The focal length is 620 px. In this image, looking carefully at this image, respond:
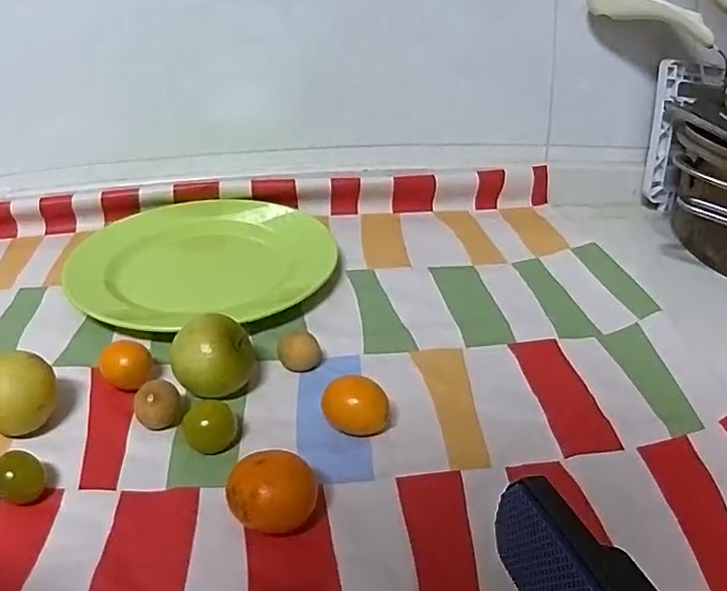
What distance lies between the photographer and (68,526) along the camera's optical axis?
264mm

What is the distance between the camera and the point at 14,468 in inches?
10.41

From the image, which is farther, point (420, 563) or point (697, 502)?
point (697, 502)

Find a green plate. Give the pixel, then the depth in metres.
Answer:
[200, 263], 0.493 metres

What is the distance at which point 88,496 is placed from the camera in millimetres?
281

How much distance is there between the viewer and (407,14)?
1.745ft

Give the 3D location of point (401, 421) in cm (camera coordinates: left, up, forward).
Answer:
(-2.3, -7.1, 34.7)

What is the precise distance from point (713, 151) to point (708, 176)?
2.4 cm

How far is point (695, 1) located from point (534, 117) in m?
0.245

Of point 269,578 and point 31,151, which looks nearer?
point 269,578

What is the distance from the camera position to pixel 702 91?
0.566 meters

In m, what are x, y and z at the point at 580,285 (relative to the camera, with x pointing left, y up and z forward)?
(-0.175, 0.008, 0.476)

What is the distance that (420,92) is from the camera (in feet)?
1.874

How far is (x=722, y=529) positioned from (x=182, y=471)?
11.38 inches

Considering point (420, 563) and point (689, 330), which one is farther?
point (689, 330)

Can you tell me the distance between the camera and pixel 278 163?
58.2cm

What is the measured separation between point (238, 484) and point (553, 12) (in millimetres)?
523

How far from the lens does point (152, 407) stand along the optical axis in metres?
0.319
